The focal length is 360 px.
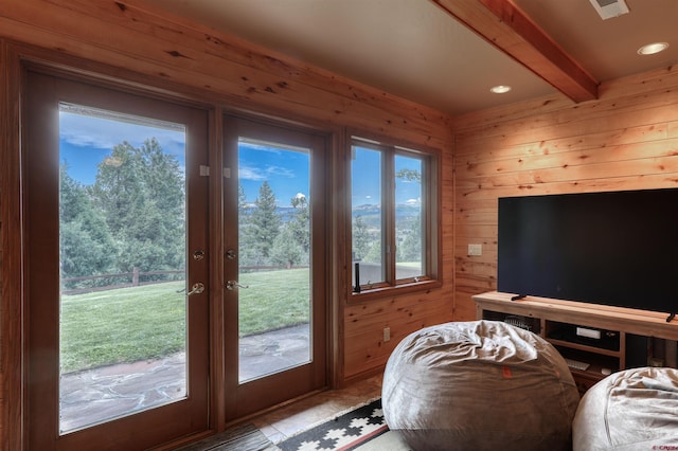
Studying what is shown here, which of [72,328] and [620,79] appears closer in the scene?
[72,328]

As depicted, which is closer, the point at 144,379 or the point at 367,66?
the point at 144,379

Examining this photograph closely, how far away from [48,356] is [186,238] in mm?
862

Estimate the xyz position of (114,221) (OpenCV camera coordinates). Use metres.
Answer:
(-1.22, -0.02, 1.99)

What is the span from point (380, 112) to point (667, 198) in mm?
2167

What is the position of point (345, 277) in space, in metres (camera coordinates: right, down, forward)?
(0.06, 0.42, 2.92)

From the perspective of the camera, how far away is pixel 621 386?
1688 mm

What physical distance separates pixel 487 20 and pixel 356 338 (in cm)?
237

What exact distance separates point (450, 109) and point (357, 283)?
6.72ft

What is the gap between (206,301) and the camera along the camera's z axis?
89.4 inches

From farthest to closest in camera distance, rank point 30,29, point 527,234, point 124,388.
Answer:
point 527,234 > point 124,388 > point 30,29

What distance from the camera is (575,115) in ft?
10.3

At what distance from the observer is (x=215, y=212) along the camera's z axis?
7.43ft

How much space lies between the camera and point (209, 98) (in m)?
2.19

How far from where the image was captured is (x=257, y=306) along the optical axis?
253cm

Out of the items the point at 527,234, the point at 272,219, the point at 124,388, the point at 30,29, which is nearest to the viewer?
the point at 30,29

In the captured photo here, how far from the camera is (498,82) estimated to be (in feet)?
9.86

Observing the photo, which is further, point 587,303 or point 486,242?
point 486,242

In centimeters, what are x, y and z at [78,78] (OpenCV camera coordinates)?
(-131, -74, 183)

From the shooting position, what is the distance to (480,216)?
3.73m

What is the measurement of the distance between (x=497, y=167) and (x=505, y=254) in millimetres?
893

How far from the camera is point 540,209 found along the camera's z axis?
3086 mm

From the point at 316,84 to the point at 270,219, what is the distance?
108 cm
